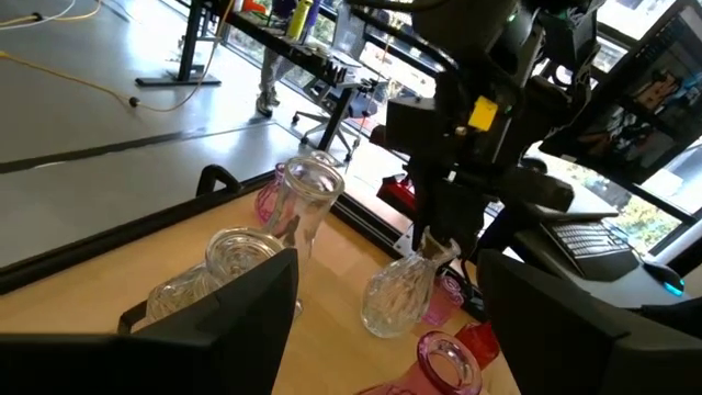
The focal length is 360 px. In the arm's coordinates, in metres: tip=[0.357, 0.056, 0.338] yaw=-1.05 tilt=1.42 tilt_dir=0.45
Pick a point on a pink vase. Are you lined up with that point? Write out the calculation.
Pink vase: at (444, 371)
Going straight down, the gripper lands: below the picture
Gap right in the picture ≈ 0.067 m
Gap up in the picture ≈ 0.022 m
Picture right, in the arm's axes = (cos(yaw), sin(yaw)) = (cos(-1.05), sin(-1.05)) = (0.498, -0.867)
Picture up, in the arm's axes = (-sin(yaw), cos(yaw)) = (0.867, 0.498)
Move = gap right × picture right + gap up × picture up = 0.067 × (0.498, -0.867) + 0.022 × (0.867, 0.498) = (0.052, -0.047) m
Goal = tip + move = (0.357, 0.056) + (0.052, -0.047) = (0.409, 0.009) m
Distance to move = √(0.052² + (-0.047)²) = 0.070 m
Lined up (within 0.02 m)? 0.070 ≥ 0.02, so no
